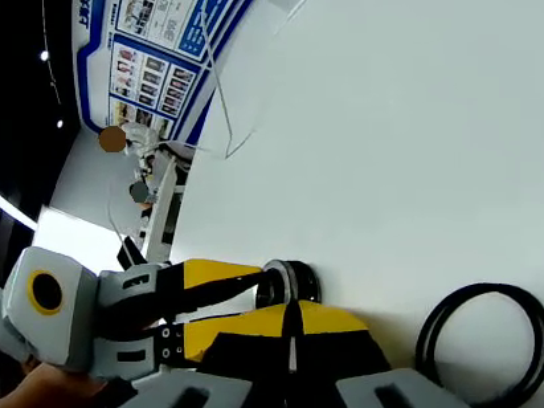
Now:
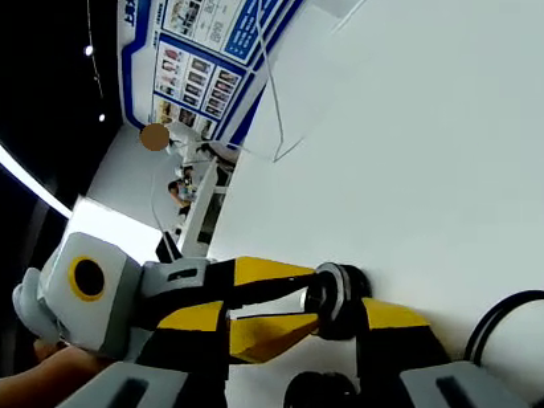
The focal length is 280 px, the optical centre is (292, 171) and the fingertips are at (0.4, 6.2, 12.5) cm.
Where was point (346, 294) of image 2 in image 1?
[292, 291]
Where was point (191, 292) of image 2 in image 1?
[145, 298]
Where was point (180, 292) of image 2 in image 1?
[135, 299]
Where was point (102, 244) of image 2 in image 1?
[56, 256]
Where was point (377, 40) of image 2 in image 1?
[323, 31]
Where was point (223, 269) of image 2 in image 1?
[172, 273]
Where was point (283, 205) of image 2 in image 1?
[236, 201]
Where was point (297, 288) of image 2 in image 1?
[247, 286]
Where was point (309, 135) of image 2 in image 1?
[258, 130]
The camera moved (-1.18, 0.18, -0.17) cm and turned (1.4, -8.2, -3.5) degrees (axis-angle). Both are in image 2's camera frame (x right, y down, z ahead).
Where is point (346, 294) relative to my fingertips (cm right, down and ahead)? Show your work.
In image 1: (292, 291)
Lens distortion: too large to triangulate
Depth by eye ≈ 12.6 cm
Right of the camera ≈ 2.6 cm
Down from the camera ≈ 6.1 cm
Offset = (right, down, depth) - fingertips = (2.6, 6.1, 12.6) - (0.4, 6.2, 12.5) = (2.2, -0.1, 0.1) cm
If I closed now, would that point be between the fingertips? maybe
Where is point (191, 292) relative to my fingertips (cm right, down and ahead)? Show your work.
In image 1: (145, 298)
Lens distortion: too large to triangulate
Depth by eye ≈ 15.5 cm
Right of the camera ≈ -6.3 cm
Down from the camera ≈ 7.5 cm
Offset = (right, down, depth) - fingertips = (-6.3, 7.5, 15.5) - (0.4, 6.2, 12.5) = (-6.7, 1.3, 3.0) cm
If I closed now, would that point be between the fingertips? no
